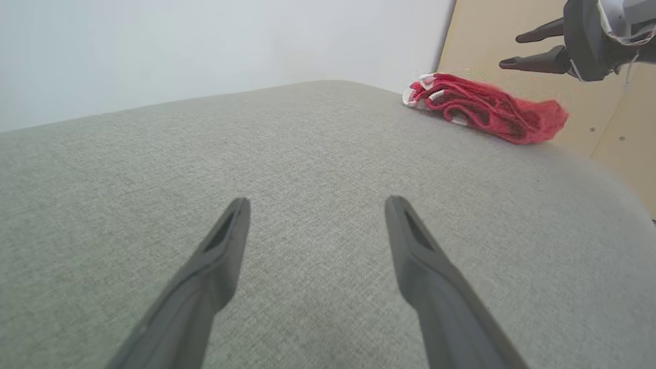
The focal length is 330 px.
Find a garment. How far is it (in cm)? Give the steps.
Position in the image: (491, 112)
Endpoints: (408, 90), (562, 129)
Size in pixels = √((562 - 408)² + (129 - 90)²) = 159 px
Physical size ≈ 18.8 cm
Depth = focal length × physical size / size in pixels = 330 × 18.8 / 159 = 39.0 cm
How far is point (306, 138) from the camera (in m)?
0.279
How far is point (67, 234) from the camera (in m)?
0.144
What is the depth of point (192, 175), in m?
0.203
